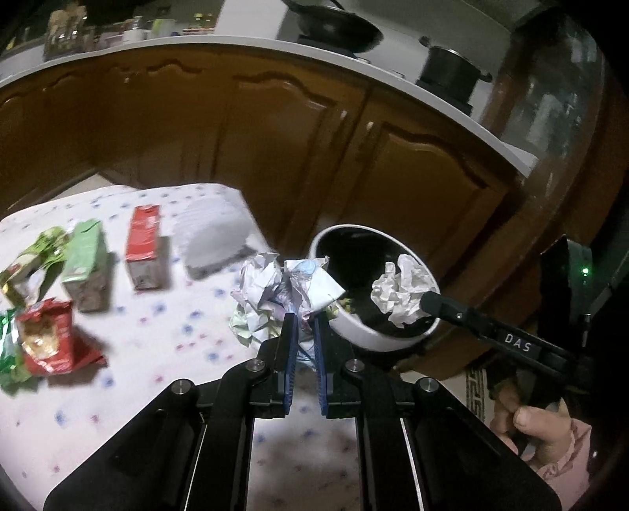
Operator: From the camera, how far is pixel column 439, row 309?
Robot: 0.167 m
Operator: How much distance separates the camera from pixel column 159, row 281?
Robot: 0.213 m
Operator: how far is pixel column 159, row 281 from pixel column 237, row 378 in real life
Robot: 0.186 m
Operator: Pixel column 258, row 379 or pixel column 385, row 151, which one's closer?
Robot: pixel column 258, row 379
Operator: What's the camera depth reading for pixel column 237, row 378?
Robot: 0.073 m
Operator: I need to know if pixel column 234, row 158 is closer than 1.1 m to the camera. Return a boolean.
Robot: true
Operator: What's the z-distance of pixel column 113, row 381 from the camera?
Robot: 0.134 m
